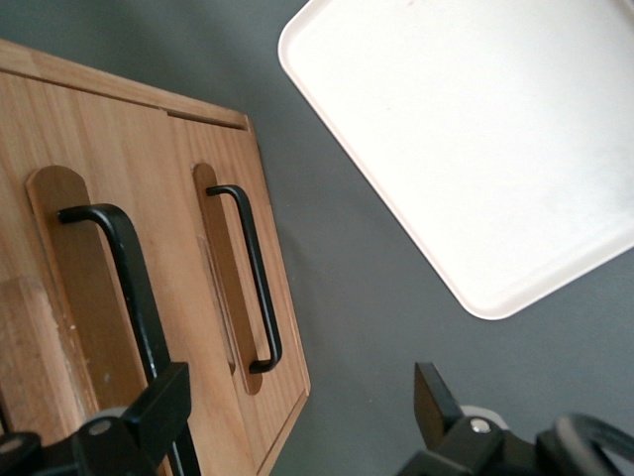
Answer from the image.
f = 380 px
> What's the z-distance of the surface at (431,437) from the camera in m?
About 0.110 m.
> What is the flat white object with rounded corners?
It looks like a tray
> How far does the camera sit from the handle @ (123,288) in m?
About 0.177 m.
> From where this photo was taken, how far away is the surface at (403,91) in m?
About 0.393 m.
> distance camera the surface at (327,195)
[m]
About 0.437 m.
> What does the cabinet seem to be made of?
Wood
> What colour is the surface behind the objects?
Dark grey
